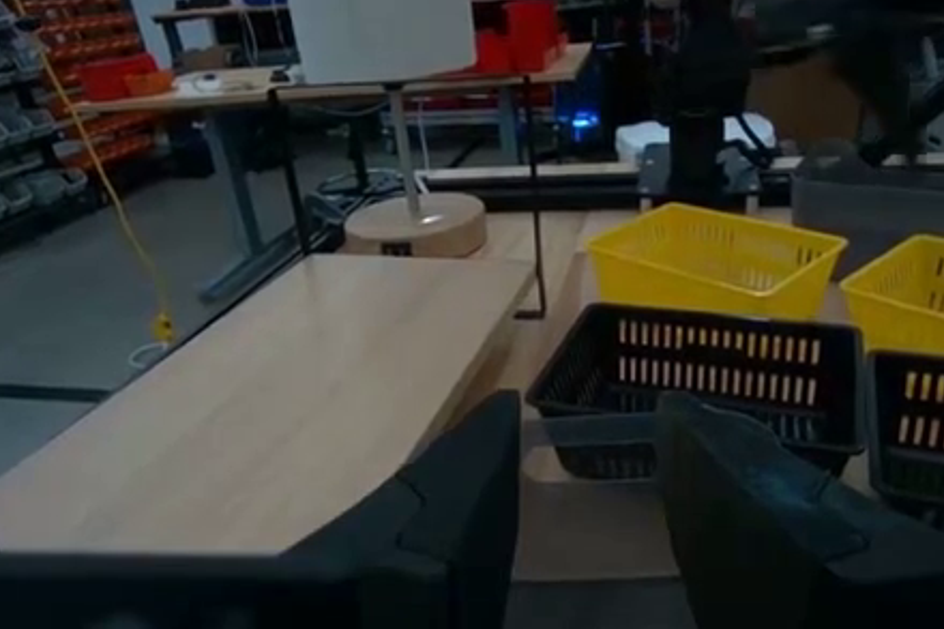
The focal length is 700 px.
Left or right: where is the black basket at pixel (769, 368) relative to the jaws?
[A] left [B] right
[B] right
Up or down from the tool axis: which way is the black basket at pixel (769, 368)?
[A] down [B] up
[A] down
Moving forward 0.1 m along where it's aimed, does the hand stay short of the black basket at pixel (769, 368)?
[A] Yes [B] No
[A] Yes
